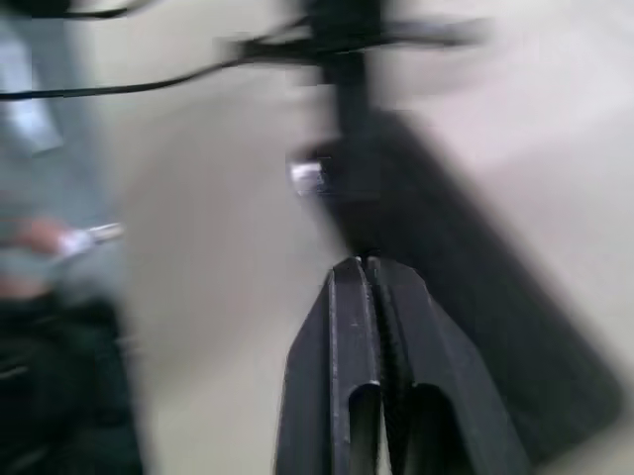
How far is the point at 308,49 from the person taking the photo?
0.206 metres

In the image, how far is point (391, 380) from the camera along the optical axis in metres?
0.064

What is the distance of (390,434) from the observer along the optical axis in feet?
0.210

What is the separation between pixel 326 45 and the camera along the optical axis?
20.1cm

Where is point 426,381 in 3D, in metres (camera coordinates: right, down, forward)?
(0.017, 0.022, 0.058)

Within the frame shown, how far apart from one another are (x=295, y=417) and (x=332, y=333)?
1.5 cm

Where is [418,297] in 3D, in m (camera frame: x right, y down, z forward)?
(0.020, 0.011, 0.073)

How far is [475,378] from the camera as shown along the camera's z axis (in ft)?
0.198

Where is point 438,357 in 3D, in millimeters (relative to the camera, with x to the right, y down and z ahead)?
(20, 19, 62)

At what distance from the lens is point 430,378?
0.059 m

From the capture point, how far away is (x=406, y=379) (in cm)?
6.0

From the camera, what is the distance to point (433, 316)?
2.72 inches

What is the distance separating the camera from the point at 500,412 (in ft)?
0.187
